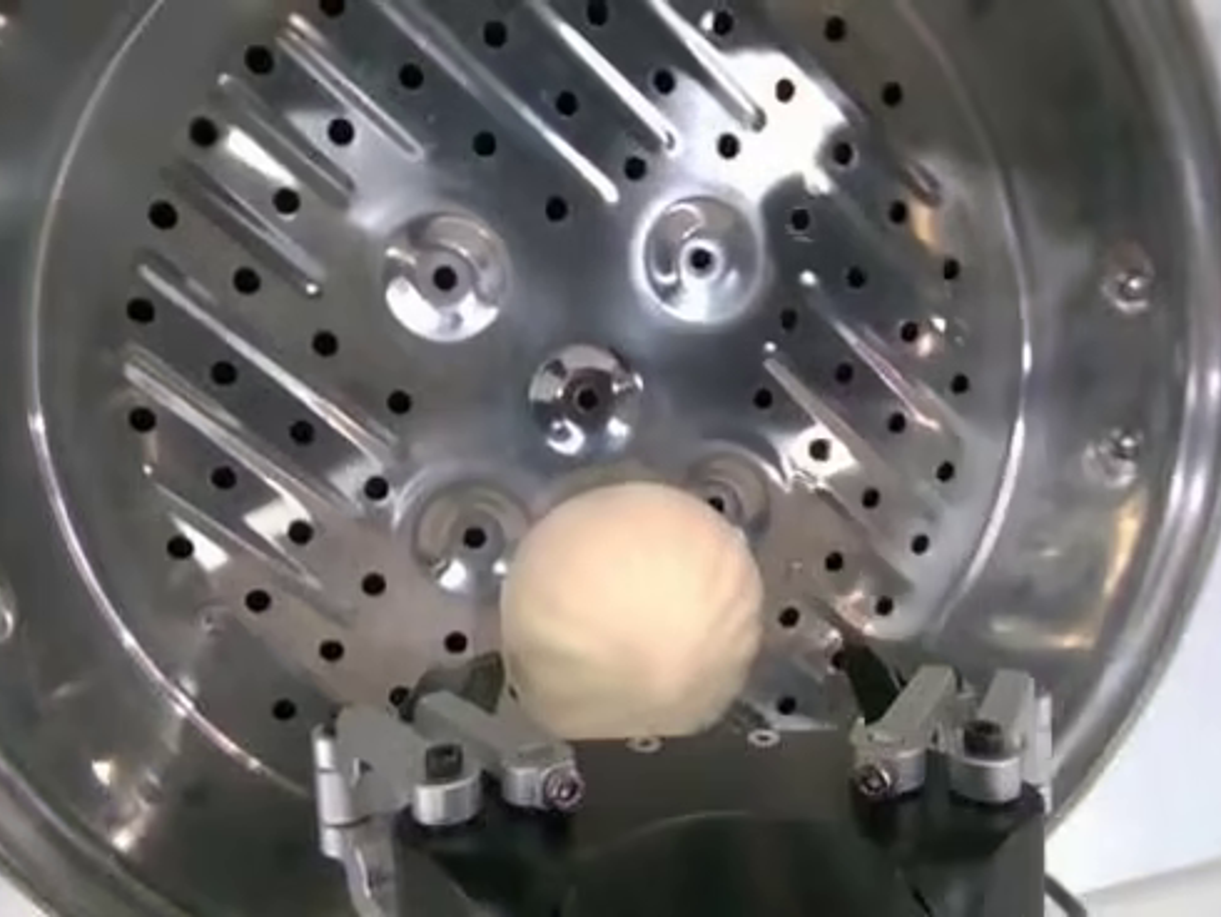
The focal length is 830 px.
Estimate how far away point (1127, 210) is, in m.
0.201
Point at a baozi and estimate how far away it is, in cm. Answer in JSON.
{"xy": [636, 619], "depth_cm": 20.4}
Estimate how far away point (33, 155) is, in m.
0.180
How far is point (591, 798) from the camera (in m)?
0.126
